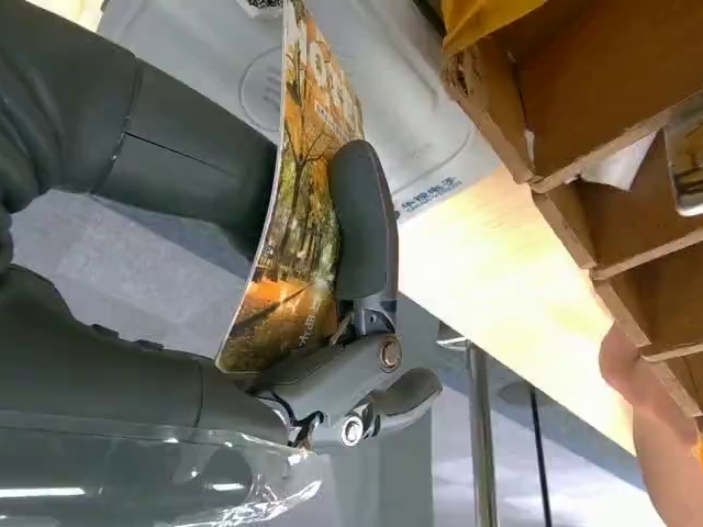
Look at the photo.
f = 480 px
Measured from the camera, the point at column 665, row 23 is 9.9 centimeters away.
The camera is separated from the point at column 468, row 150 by 16.8 centimeters.
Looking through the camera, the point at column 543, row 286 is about 26.4 centimeters away.
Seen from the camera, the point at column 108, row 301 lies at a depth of 193.7 centimeters.
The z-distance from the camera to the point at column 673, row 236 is 9.9 centimeters.
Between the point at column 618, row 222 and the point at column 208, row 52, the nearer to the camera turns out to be the point at column 618, row 222.
